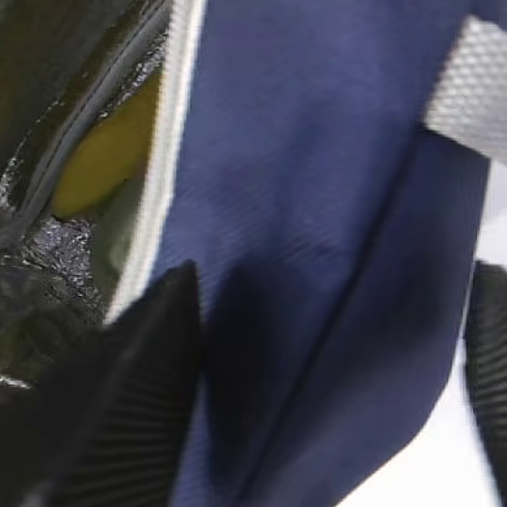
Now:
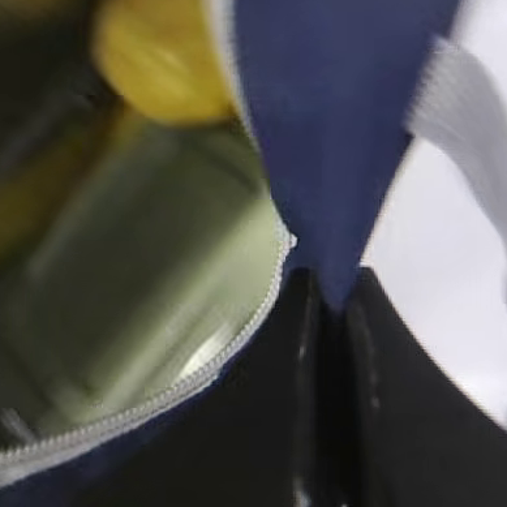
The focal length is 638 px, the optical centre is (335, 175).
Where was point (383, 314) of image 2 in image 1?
on the gripper
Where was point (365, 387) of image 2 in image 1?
on the gripper
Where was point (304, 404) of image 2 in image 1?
on the gripper
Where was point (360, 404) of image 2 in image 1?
on the gripper
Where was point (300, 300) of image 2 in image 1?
on the gripper
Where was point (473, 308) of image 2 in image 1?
out of view
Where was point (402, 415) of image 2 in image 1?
on the gripper
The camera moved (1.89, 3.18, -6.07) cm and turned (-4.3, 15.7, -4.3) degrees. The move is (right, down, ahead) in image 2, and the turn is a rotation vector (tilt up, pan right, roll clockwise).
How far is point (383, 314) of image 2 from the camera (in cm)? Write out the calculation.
Match in image 1: it moves with the camera, so can't triangulate
Depth by eye ≈ 9.7 cm
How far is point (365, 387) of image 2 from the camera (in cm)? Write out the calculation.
Match in image 1: it moves with the camera, so can't triangulate
Depth by eye ≈ 7.9 cm
